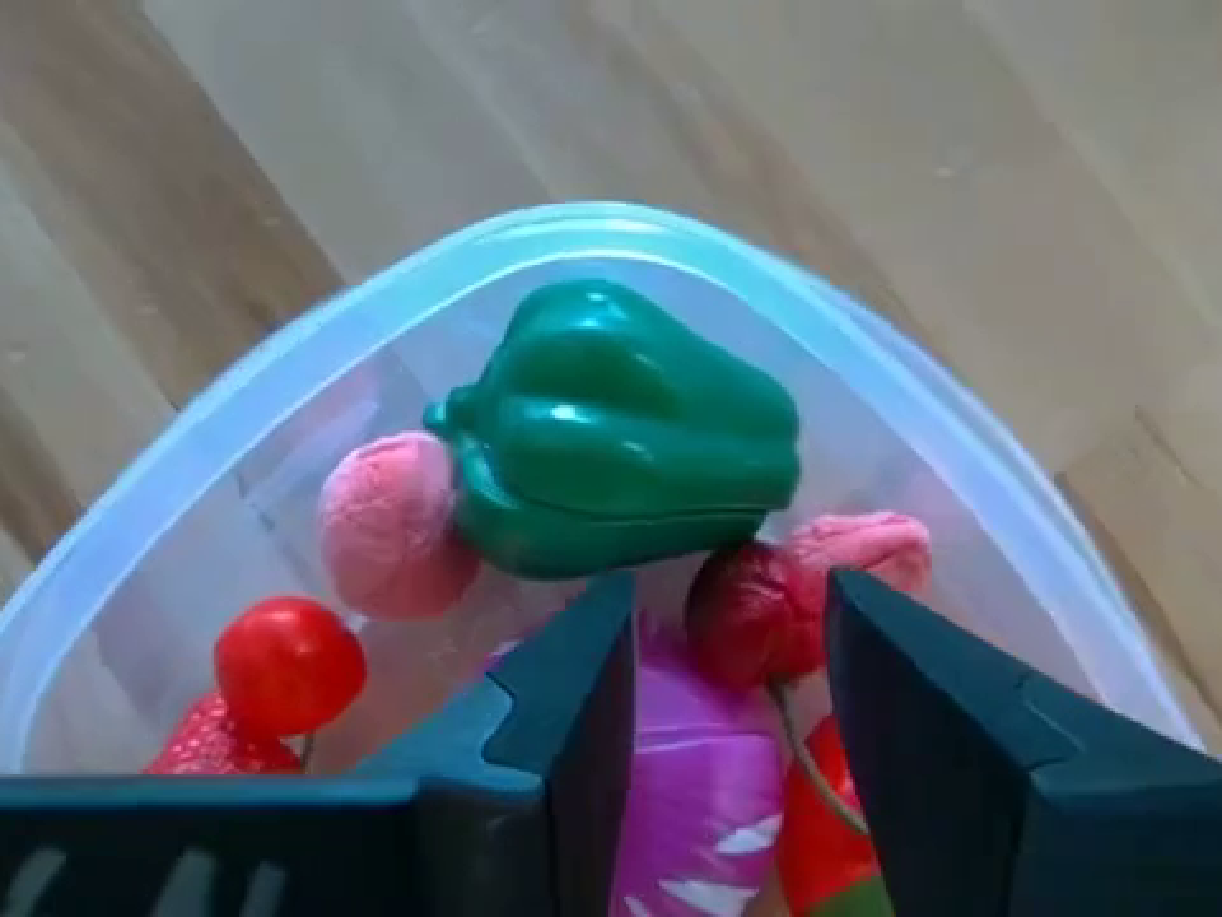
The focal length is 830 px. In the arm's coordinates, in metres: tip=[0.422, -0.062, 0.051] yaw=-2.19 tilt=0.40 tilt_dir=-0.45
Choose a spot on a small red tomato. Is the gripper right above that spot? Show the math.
Small red tomato: pixel (286, 648)
Going straight down, the gripper lands at: (731, 589)
Gap right in the picture ≈ -0.076 m
Gap up in the picture ≈ -0.012 m
Picture right, in the arm's axes = (cos(yaw), sin(yaw)) = (cos(-2.19), sin(-2.19)) = (-0.580, -0.814)
Picture up, in the arm's axes = (-sin(yaw), cos(yaw)) = (0.814, -0.580)
Move = gap right × picture right + gap up × picture up = -0.076 × (-0.580, -0.814) + (-0.012) × (0.814, -0.580) = (0.034, 0.069) m
Target = tip + move = (0.422, -0.062) + (0.034, 0.069) = (0.456, 0.007) m
Length of the move = √(0.034² + 0.069²) = 0.077 m
Lined up (within 0.02 m)? 0.077 ≥ 0.02, so no
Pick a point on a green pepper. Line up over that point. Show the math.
Green pepper: pixel (622, 434)
Going straight down, the gripper lands at: (731, 589)
Gap right in the picture ≈ -0.016 m
Gap up in the picture ≈ 0.023 m
Picture right, in the arm's axes = (cos(yaw), sin(yaw)) = (cos(-2.19), sin(-2.19)) = (-0.580, -0.814)
Picture up, in the arm's axes = (-sin(yaw), cos(yaw)) = (0.814, -0.580)
Move = gap right × picture right + gap up × picture up = -0.016 × (-0.580, -0.814) + 0.023 × (0.814, -0.580) = (0.028, 0.000) m
Target = tip + move = (0.422, -0.062) + (0.028, 0.000) = (0.450, -0.062) m
Length of the move = √(0.028² + 0.000²) = 0.028 m
Lined up to begin with (within 0.02 m)? 0.028 ≥ 0.02, so no
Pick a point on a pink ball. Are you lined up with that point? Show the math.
Pink ball: pixel (400, 561)
Going straight down, the gripper lands at: (731, 589)
Gap right in the picture ≈ -0.055 m
Gap up in the picture ≈ 0.003 m
Picture right, in the arm's axes = (cos(yaw), sin(yaw)) = (cos(-2.19), sin(-2.19)) = (-0.580, -0.814)
Picture up, in the arm's axes = (-sin(yaw), cos(yaw)) = (0.814, -0.580)
Move = gap right × picture right + gap up × picture up = -0.055 × (-0.580, -0.814) + 0.003 × (0.814, -0.580) = (0.034, 0.043) m
Target = tip + move = (0.422, -0.062) + (0.034, 0.043) = (0.456, -0.019) m
Length of the move = √(0.034² + 0.043²) = 0.055 m
Lined up (within 0.02 m)? 0.055 ≥ 0.02, so no
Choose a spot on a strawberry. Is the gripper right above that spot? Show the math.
Strawberry: pixel (215, 750)
Going straight down, the gripper lands at: (731, 589)
Gap right in the picture ≈ -0.089 m
Gap up in the picture ≈ -0.030 m
Picture right, in the arm's axes = (cos(yaw), sin(yaw)) = (cos(-2.19), sin(-2.19)) = (-0.580, -0.814)
Picture up, in the arm's axes = (-sin(yaw), cos(yaw)) = (0.814, -0.580)
Move = gap right × picture right + gap up × picture up = -0.089 × (-0.580, -0.814) + (-0.030) × (0.814, -0.580) = (0.027, 0.090) m
Target = tip + move = (0.422, -0.062) + (0.027, 0.090) = (0.449, 0.028) m
Length of the move = √(0.027² + 0.090²) = 0.094 m
Lined up (within 0.02 m)? 0.094 ≥ 0.02, so no
